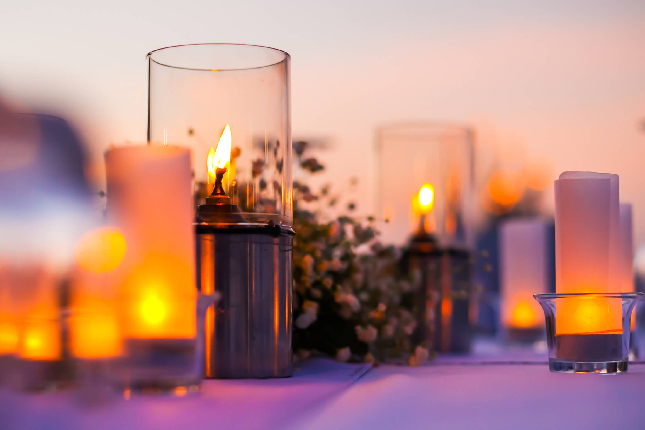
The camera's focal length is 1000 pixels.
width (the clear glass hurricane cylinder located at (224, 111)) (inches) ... 4.5
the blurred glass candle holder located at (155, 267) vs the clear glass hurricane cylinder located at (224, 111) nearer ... blurred glass candle holder
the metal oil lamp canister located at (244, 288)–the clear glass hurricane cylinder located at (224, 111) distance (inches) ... 5.5
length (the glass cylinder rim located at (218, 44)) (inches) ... 4.3
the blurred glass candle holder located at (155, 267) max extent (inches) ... 5.7
